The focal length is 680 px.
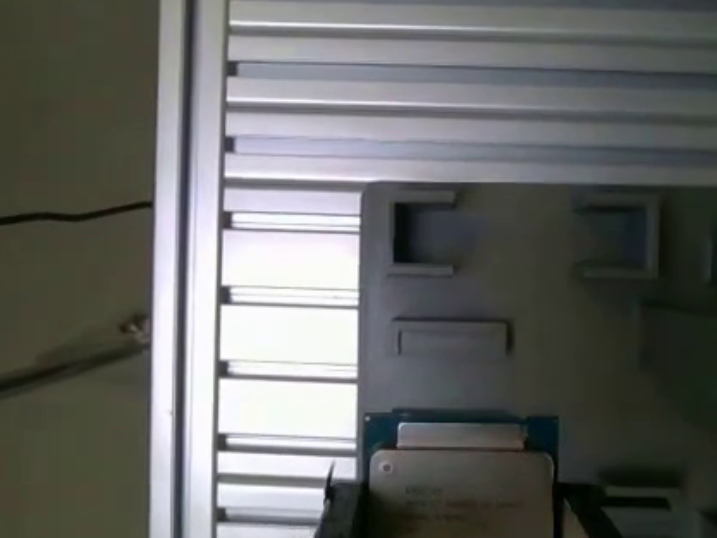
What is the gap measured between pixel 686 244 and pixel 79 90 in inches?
45.80

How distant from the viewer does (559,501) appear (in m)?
0.153

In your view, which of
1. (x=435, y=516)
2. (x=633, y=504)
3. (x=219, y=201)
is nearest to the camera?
(x=435, y=516)

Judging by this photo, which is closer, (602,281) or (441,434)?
(441,434)

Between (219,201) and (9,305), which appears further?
(9,305)

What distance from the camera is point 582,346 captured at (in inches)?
13.40

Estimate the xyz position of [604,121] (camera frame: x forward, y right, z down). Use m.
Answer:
(0.346, 0.127, -0.076)

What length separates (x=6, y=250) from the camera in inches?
49.60

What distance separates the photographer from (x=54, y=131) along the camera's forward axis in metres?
1.251

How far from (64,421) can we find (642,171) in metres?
1.175

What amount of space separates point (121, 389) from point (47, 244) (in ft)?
0.950

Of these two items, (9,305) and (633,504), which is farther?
(9,305)

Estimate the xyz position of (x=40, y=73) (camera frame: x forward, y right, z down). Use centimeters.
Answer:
(125.4, -56.1, -34.6)

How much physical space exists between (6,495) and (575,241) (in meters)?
1.265

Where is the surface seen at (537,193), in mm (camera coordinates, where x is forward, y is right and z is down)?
(344, 91, -39)

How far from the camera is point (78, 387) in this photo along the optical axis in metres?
1.244

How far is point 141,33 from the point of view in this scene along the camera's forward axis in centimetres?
123.3

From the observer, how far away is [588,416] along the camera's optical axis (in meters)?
0.340

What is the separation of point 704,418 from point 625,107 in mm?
166

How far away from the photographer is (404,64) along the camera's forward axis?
1.172 feet

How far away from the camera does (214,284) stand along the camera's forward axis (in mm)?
366

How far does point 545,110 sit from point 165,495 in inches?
11.27

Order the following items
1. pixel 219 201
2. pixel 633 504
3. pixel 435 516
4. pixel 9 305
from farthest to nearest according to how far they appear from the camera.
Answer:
pixel 9 305
pixel 219 201
pixel 633 504
pixel 435 516
